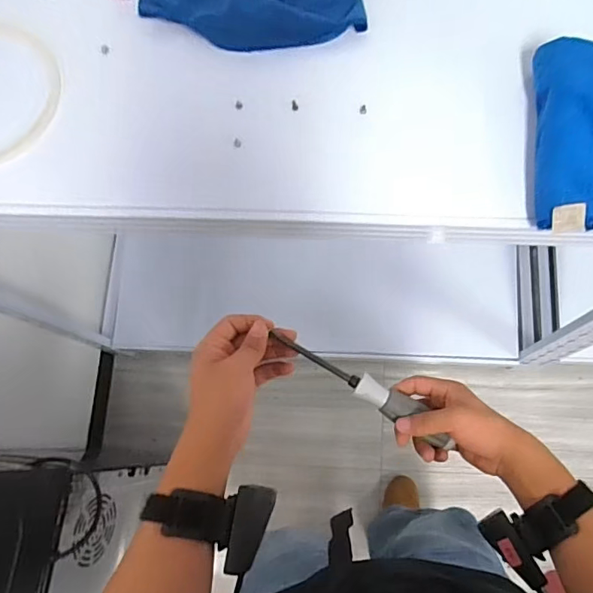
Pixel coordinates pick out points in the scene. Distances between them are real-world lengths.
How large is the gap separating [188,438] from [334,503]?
0.965 m

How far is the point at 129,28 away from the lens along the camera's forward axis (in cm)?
63.1

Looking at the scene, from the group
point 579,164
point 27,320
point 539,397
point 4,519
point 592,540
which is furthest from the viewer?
point 539,397

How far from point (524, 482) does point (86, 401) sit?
3.869 feet

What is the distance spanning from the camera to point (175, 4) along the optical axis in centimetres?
60.4

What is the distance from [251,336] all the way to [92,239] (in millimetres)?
956

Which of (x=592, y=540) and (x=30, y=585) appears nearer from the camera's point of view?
(x=592, y=540)

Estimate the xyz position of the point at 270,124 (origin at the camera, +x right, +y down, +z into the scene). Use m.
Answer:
(-0.024, -0.189, 0.569)

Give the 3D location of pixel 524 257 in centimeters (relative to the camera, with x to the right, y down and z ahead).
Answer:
(63.6, -10.7, 127.6)

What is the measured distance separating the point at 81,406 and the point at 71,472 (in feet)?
2.167

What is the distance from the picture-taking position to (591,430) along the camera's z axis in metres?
1.229

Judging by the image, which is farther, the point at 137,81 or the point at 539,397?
the point at 539,397

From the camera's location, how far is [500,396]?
1.244 m

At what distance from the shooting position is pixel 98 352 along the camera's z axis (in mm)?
1346

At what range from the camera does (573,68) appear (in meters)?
0.479

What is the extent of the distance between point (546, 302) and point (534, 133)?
84.2 centimetres

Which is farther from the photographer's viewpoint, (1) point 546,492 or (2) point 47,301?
(2) point 47,301

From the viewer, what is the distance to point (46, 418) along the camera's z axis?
114.6cm

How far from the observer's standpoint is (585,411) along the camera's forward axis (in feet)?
4.092

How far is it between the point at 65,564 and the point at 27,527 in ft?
0.337

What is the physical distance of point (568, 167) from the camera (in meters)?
0.462

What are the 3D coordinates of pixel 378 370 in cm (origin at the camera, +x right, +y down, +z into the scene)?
(24.1, 21.5, 135.9)

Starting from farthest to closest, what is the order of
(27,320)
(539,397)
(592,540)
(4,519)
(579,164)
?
(539,397)
(27,320)
(4,519)
(579,164)
(592,540)
